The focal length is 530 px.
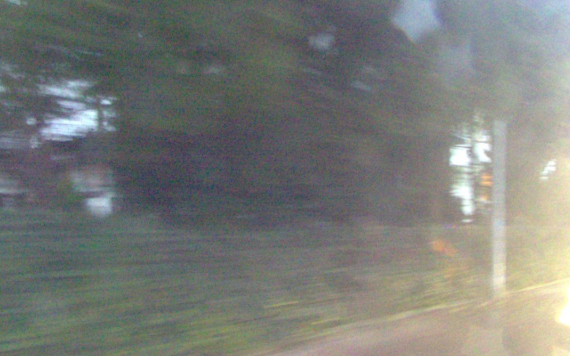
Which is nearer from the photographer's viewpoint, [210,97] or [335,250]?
[210,97]

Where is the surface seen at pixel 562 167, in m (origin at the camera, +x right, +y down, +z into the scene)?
(5.45, -0.18, 11.20)

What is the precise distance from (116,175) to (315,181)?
2.12 metres

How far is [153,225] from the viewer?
433cm

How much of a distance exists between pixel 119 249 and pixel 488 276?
7070 mm

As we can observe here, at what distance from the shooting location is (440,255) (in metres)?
7.97

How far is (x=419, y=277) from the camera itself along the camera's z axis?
7561mm

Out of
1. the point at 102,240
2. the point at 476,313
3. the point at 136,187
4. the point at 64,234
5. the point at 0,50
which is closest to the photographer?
the point at 0,50

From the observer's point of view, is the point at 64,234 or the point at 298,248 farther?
the point at 298,248

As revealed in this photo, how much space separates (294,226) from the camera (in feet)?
18.4

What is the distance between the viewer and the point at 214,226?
484cm

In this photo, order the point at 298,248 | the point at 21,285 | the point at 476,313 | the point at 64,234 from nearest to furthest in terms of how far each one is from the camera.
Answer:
1. the point at 21,285
2. the point at 64,234
3. the point at 298,248
4. the point at 476,313

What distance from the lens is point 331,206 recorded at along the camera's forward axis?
5.89m

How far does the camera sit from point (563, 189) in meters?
11.7

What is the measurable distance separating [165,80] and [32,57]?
2.90ft

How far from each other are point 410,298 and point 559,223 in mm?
6256

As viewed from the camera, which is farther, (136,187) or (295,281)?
(295,281)

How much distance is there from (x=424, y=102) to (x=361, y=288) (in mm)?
2208

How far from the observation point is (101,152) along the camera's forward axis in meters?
3.78

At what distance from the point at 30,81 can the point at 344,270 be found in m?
4.21

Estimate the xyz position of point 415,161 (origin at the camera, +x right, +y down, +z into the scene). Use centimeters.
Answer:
(166, -20, 714)

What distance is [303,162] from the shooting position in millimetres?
5535

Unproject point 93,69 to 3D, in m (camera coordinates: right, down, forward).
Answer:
(-1.16, -0.64, 3.14)
